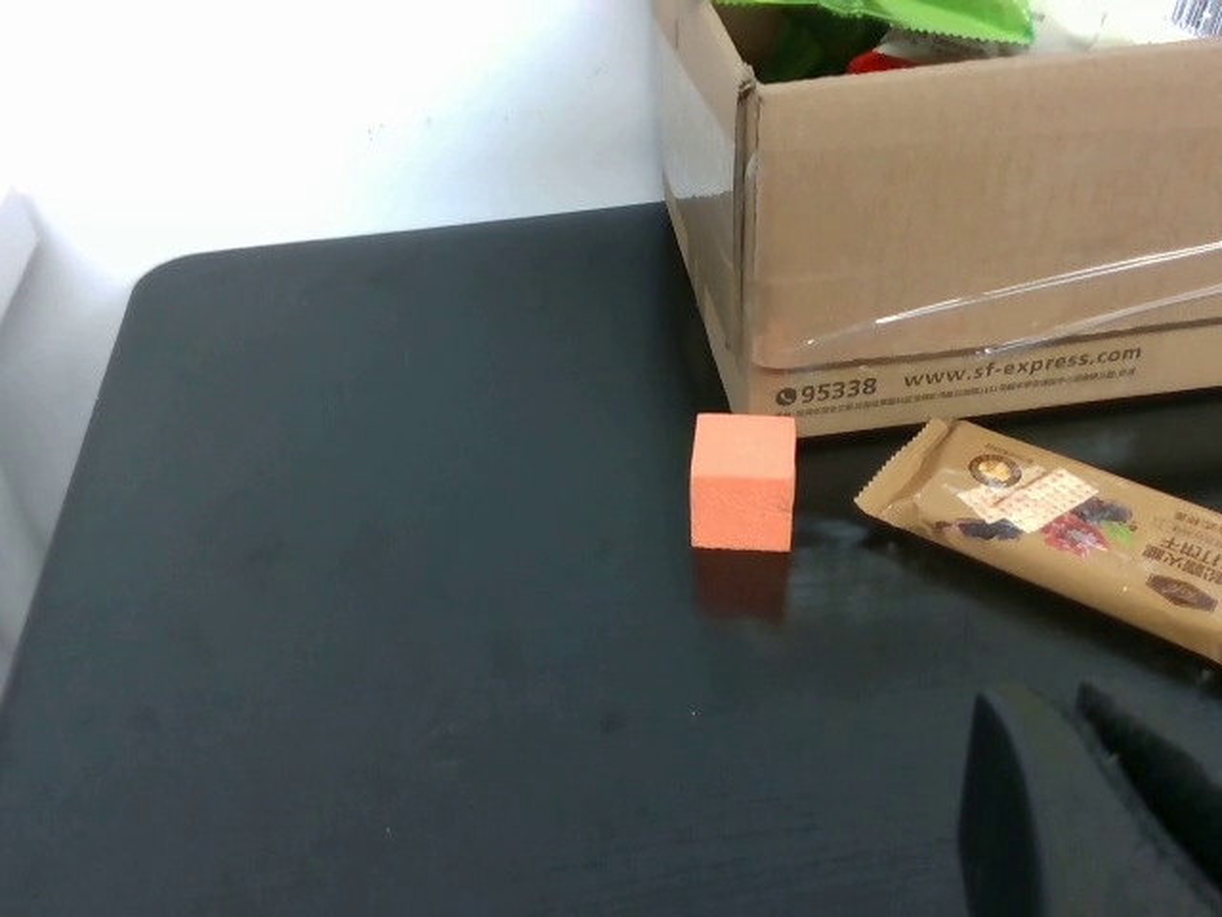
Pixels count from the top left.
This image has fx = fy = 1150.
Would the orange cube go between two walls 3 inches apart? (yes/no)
yes
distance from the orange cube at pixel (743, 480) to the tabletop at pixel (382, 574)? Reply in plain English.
They're about 5.2 inches apart.
